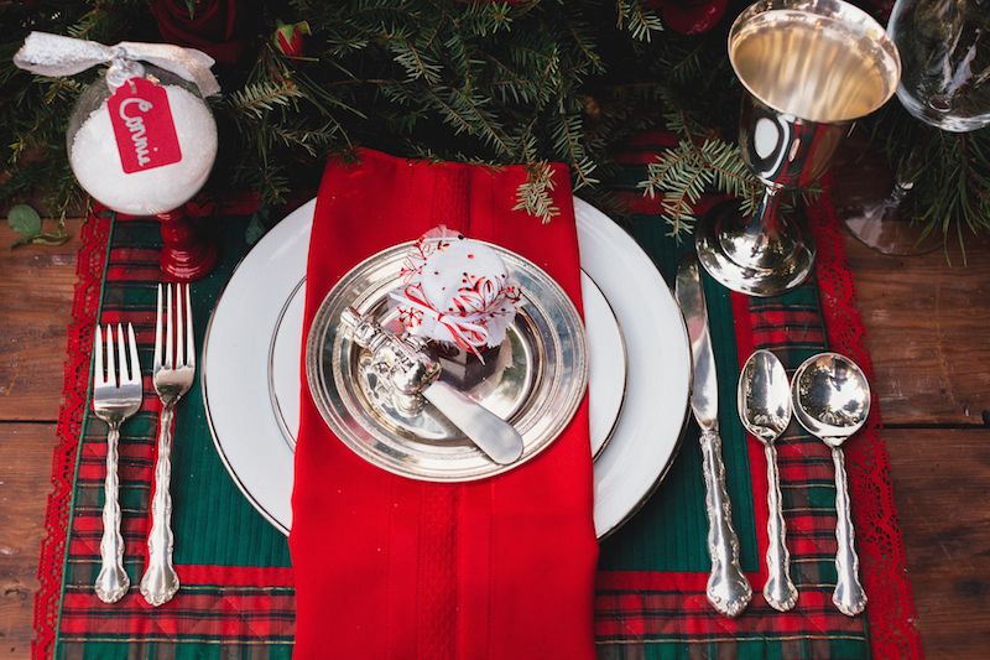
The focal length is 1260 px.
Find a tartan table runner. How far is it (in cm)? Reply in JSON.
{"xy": [632, 556], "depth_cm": 68.7}
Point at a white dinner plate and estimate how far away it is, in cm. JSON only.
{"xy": [614, 380], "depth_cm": 67.8}
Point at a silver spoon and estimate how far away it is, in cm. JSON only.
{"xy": [766, 430], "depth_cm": 71.1}
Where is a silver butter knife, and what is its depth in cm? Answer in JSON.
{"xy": [707, 417], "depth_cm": 70.2}
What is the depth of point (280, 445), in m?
0.664
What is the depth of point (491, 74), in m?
0.738
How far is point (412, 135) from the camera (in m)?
0.781
